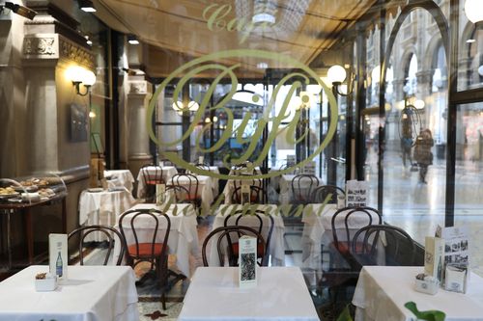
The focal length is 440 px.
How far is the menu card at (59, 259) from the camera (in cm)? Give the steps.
Edges: (58, 233), (59, 279)
Real span ≈ 25.6 cm
Span in the image = √((59 − 58)² + (279 − 233)²) = 46 px
Depth = focal length × real span / span in the image = 440 × 25.6 / 46 = 244.9 cm
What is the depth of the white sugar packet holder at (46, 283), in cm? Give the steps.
Edges: (34, 281), (57, 281)
Real span ≈ 12.0 cm
Span in the image = 57 − 34 = 23 px
Depth = focal length × real span / span in the image = 440 × 12.0 / 23 = 229.6 cm
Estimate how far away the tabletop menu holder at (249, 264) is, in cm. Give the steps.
Edges: (247, 235), (247, 287)
Real span ≈ 28.0 cm
Span in the image = 287 − 235 = 52 px
Depth = focal length × real span / span in the image = 440 × 28.0 / 52 = 236.9 cm
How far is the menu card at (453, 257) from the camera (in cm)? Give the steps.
Edges: (438, 226), (443, 285)
Real span ≈ 33.0 cm
Span in the image = √((443 − 438)² + (285 − 226)²) = 59 px
Depth = focal length × real span / span in the image = 440 × 33.0 / 59 = 246.1 cm
